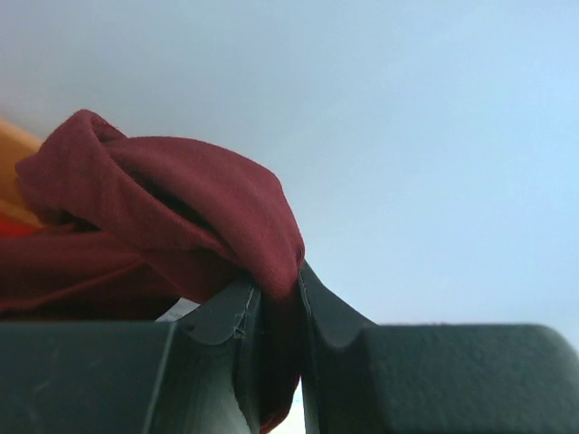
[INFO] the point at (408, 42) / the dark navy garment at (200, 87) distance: no dark navy garment in view
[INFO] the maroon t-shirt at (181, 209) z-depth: 4 inches
